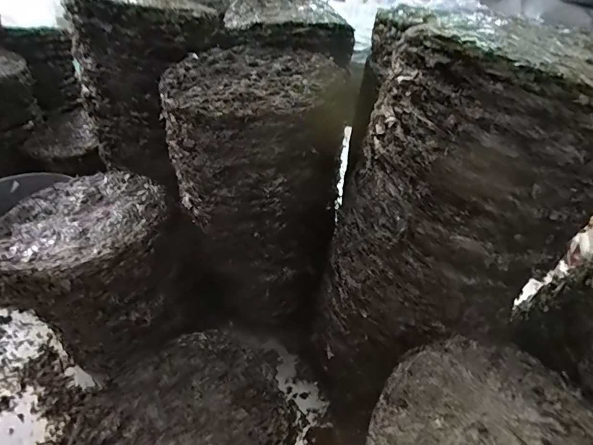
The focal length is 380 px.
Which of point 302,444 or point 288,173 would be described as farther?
point 302,444

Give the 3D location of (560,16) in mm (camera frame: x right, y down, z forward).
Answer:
(1011, -789, 1464)

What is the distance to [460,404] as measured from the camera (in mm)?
312

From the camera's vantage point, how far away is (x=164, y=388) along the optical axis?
1.370 ft

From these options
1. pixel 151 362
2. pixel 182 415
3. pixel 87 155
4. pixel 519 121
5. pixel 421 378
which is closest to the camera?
pixel 519 121

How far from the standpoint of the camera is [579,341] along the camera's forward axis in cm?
33.5

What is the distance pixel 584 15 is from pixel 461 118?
170.3 cm

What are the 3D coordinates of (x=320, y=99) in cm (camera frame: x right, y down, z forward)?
(2.5, -12.6, 39.2)

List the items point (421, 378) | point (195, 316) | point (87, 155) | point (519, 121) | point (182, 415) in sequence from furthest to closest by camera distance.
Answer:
point (87, 155)
point (195, 316)
point (182, 415)
point (421, 378)
point (519, 121)

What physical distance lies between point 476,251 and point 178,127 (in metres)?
0.302

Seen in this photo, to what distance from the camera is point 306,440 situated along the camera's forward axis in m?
0.452

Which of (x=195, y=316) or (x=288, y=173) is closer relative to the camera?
(x=288, y=173)

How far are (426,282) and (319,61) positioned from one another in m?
0.295

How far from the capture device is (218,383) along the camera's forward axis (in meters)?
0.419

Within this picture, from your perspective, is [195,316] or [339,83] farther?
[195,316]

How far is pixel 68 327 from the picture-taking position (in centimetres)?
46.4

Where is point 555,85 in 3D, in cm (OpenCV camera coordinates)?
(15.0, -8.0, 22.1)

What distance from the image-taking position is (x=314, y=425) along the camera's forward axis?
1.539 ft

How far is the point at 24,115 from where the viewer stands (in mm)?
769

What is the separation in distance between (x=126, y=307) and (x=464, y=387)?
1.181ft

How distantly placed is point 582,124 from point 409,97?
10.9 cm

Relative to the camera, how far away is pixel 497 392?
1.041 ft

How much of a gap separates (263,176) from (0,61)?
0.720 m
